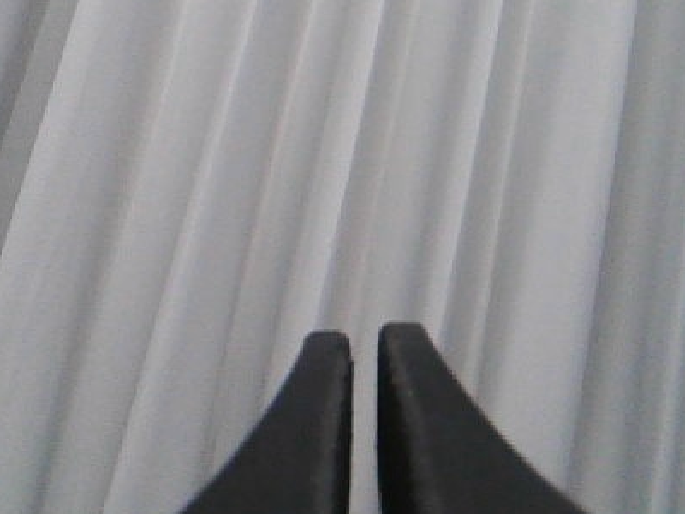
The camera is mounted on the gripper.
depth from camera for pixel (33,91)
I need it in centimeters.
80.8

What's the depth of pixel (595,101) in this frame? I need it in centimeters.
88.7

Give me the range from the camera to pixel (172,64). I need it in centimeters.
81.2

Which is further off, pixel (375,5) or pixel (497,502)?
pixel (375,5)

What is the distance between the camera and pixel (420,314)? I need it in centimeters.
83.4

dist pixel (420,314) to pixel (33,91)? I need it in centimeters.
42.8

